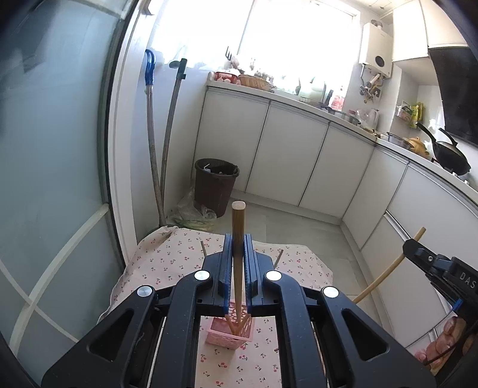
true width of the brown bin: 8.6 in
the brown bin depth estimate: 39.3 in
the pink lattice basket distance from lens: 9.2 in
